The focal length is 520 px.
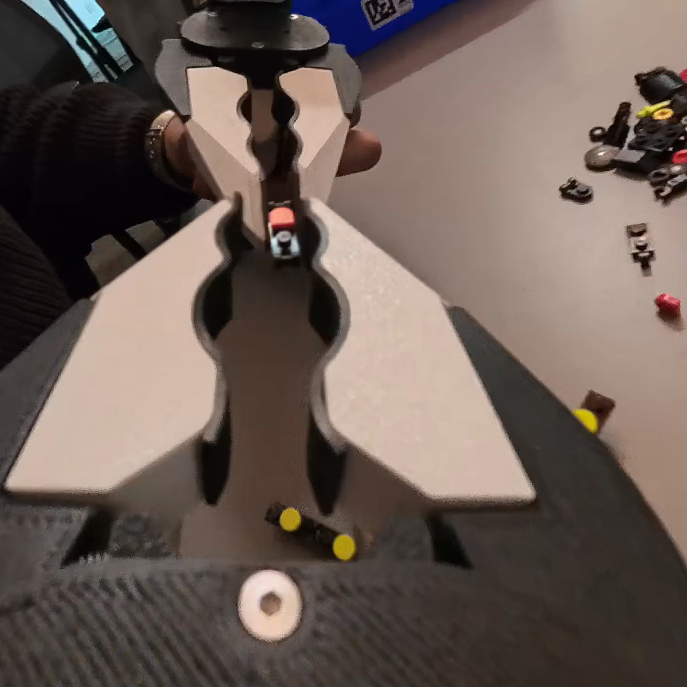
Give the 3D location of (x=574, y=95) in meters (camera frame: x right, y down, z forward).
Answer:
(0.133, -0.146, 0.302)

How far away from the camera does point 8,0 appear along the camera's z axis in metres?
1.11

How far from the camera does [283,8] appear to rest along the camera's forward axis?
24.3 centimetres

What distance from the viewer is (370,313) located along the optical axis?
9.4 cm

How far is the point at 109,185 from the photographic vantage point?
353 millimetres

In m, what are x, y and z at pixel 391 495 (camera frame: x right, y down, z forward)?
(0.005, 0.019, 0.073)

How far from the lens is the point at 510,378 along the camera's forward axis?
8.6cm

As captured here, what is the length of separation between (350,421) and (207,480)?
0.02 meters

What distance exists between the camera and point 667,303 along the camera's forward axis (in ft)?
0.69

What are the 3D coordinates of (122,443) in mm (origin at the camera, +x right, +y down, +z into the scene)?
(-30, 13, 69)

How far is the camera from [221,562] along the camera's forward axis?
234mm

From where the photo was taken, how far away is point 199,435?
7.2 centimetres

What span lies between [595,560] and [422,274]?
218mm

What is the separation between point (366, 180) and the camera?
13.37 inches
